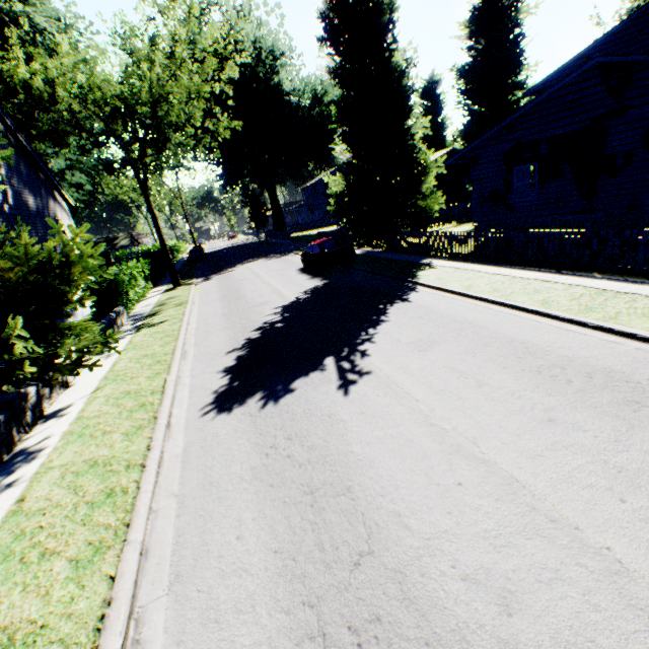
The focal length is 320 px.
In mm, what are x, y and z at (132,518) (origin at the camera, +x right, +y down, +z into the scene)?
(-2524, 2550, 4262)

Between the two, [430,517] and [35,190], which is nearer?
[430,517]

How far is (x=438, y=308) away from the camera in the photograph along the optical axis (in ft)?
31.7

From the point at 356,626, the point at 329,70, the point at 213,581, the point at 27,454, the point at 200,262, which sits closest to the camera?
the point at 356,626

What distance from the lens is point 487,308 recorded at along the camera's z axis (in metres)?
8.96

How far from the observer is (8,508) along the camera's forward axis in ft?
16.1

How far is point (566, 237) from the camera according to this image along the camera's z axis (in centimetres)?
1035

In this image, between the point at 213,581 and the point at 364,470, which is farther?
the point at 364,470

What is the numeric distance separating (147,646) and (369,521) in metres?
2.37

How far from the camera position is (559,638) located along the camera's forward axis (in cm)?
250

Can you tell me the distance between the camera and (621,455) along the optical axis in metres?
3.88

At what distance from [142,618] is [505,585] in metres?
3.48

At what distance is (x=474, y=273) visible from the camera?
1209 centimetres

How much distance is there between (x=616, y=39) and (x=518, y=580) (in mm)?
27906

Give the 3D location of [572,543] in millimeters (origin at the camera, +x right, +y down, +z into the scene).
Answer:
(2367, 2086, 3098)

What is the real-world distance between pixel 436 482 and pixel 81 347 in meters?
8.98

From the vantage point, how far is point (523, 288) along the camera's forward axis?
9.57 metres

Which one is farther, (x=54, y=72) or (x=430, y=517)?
(x=54, y=72)

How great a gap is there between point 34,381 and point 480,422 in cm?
978

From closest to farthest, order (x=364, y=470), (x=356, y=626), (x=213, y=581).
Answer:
(x=356, y=626), (x=213, y=581), (x=364, y=470)

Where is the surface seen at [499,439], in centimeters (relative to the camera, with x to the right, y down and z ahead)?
(241, 158, 446)

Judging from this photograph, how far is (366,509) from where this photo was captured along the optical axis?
385cm

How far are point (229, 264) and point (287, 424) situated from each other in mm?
28901
